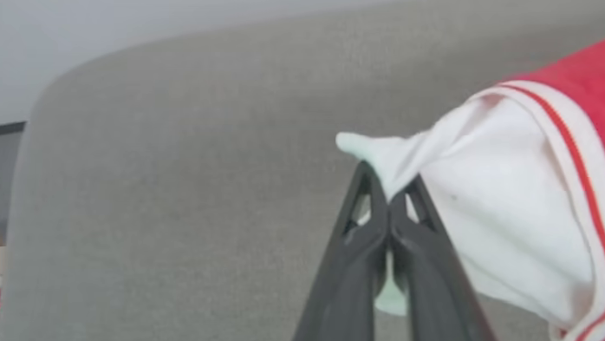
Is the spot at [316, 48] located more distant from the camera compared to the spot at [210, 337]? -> yes
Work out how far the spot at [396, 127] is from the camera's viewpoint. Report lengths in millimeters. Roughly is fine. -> 345
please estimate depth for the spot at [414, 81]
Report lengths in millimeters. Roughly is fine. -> 358
